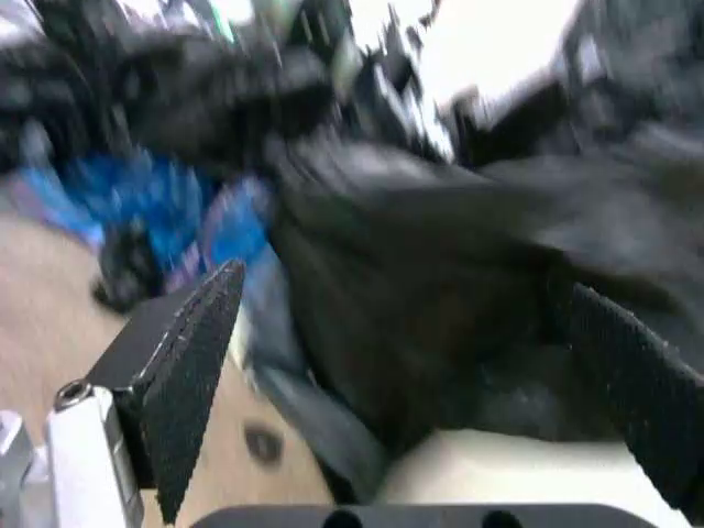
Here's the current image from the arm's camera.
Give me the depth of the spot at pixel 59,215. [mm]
Close to 637 mm.
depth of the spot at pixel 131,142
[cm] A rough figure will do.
It's 63 cm away.
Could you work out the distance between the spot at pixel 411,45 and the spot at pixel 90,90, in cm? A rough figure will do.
Around 61 cm, point to point.
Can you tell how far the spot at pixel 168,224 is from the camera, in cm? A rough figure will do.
64 cm, roughly.
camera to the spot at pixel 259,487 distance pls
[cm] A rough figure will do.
The camera is 47 cm from the spot at pixel 259,487.
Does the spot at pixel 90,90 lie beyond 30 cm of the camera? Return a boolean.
True
